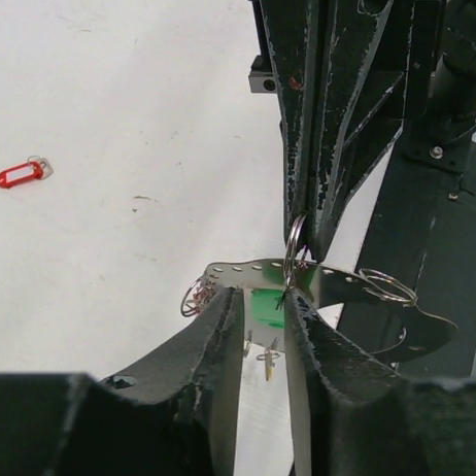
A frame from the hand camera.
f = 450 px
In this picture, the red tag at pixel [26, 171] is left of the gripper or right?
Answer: left
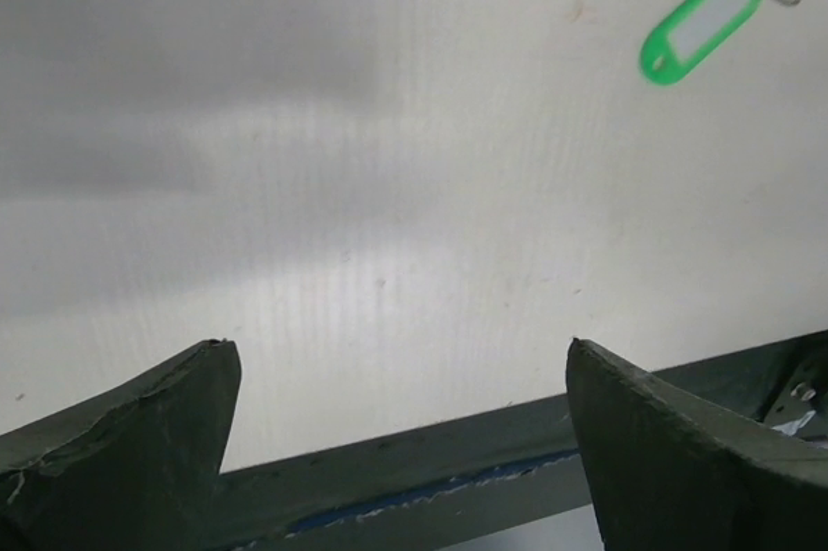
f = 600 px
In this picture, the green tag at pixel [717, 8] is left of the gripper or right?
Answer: right
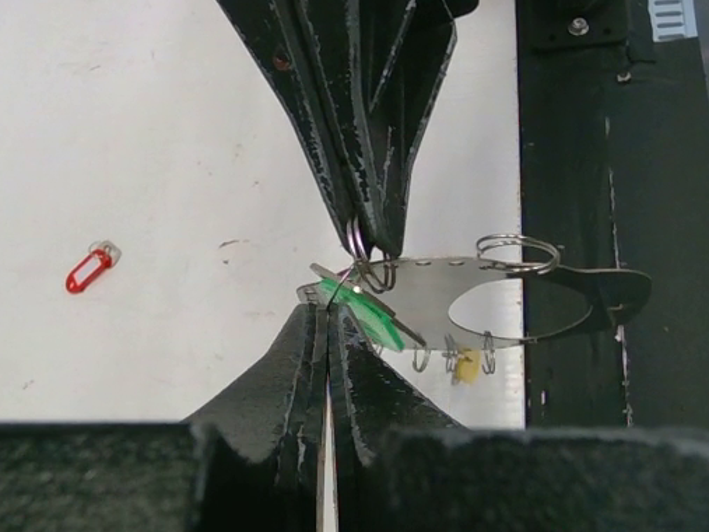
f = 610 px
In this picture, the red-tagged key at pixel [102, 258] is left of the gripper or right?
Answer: left
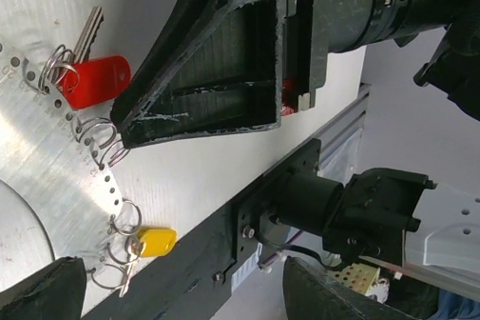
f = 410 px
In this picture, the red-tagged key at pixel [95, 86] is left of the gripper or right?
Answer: left
